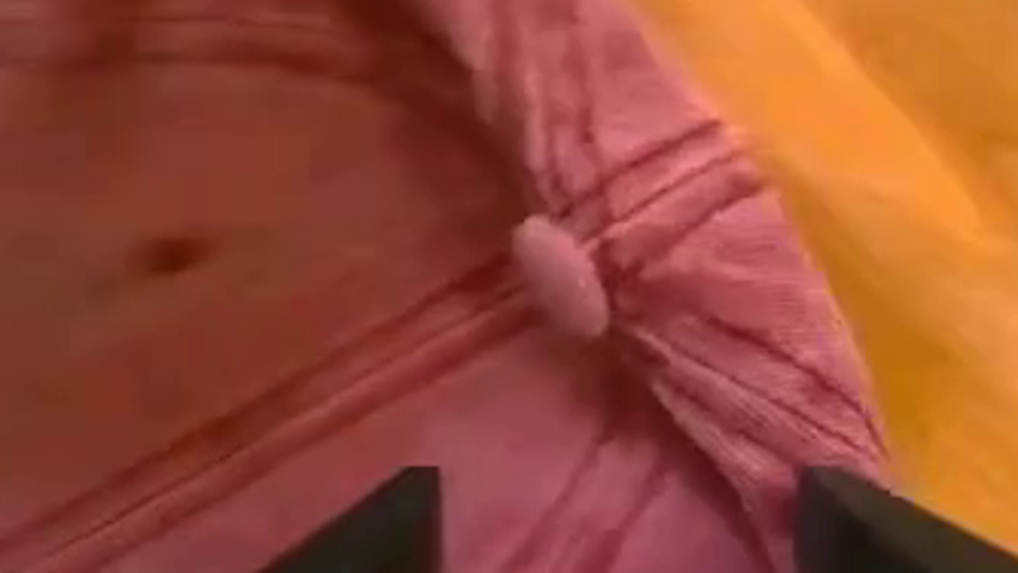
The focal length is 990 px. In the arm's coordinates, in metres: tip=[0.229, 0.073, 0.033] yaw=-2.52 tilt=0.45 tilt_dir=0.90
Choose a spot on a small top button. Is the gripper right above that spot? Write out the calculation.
Small top button: at (562, 269)
Spot straight below the gripper: (709, 392)
Error right in the image ~ -0.021 m
Error up in the image ~ 0.013 m
Image right, in the arm's axes = (cos(yaw), sin(yaw)) = (cos(-2.52), sin(-2.52)) = (-0.813, -0.582)
Image up, in the arm's axes = (-sin(yaw), cos(yaw)) = (0.582, -0.813)
Move = error right * image right + error up * image up = -0.021 * (-0.813, -0.582) + 0.013 * (0.582, -0.813) = (0.025, 0.002) m
Target = tip + move = (0.229, 0.073) + (0.025, 0.002) = (0.254, 0.075) m
Distance to move = sqrt(0.025**2 + 0.002**2) = 0.025 m
Lined up (within 0.02 m)? 0.025 >= 0.02, so no
